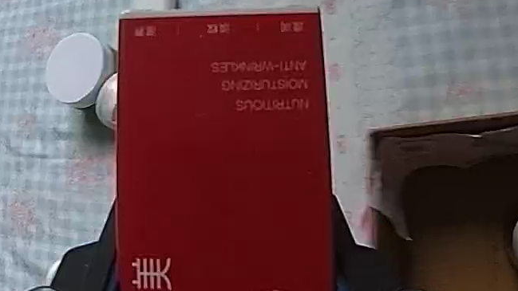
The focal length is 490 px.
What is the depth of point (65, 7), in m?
0.537
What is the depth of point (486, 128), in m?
0.267
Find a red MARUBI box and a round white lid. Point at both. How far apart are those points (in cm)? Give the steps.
Red MARUBI box: pixel (227, 217), depth ≈ 8.7 cm
Round white lid: pixel (78, 70), depth ≈ 44.2 cm
Difference across the image ≈ 14.0 cm
Depth difference = 44.2 - 8.7 = 35.5 cm
Straight-line distance = √(difference across the image² + depth difference²) = √(14.0² + 35.5²) = 38.2 cm
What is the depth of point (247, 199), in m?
0.087
